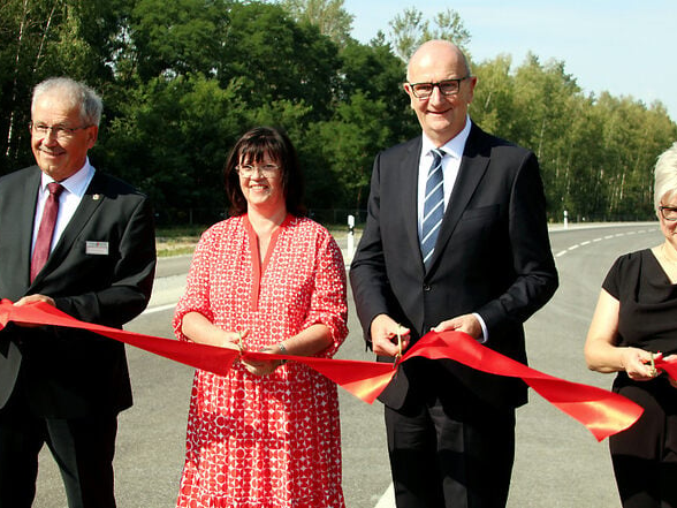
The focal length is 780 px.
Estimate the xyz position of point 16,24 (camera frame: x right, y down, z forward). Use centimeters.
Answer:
(-1218, -867, 2956)

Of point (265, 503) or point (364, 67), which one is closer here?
point (265, 503)

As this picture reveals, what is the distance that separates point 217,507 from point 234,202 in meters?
1.40

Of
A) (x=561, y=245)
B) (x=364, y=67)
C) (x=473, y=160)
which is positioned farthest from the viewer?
(x=364, y=67)

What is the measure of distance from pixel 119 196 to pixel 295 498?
154 centimetres

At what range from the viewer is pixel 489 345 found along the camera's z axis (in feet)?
10.5

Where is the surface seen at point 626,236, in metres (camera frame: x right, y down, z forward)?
(15.73, -0.94, 42.41)

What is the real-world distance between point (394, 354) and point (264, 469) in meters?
0.83

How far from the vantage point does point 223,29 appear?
179 ft

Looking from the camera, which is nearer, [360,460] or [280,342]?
[280,342]

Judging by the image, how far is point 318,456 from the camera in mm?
3479

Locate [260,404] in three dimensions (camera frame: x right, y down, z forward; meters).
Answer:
(-0.34, 0.67, 3.45)

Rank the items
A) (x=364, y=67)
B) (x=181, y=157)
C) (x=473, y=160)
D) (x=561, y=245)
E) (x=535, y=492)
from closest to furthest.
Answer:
(x=473, y=160) → (x=535, y=492) → (x=561, y=245) → (x=181, y=157) → (x=364, y=67)

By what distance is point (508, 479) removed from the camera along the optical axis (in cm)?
327

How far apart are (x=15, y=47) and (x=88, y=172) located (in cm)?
2799

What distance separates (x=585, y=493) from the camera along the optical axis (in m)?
4.80

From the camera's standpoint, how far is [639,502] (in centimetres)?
305

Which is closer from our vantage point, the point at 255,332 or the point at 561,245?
the point at 255,332

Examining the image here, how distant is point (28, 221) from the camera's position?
3.38m

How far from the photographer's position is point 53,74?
95.6 feet

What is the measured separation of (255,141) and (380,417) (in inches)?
137

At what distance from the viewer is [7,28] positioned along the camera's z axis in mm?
29057

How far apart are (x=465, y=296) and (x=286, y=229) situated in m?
0.91
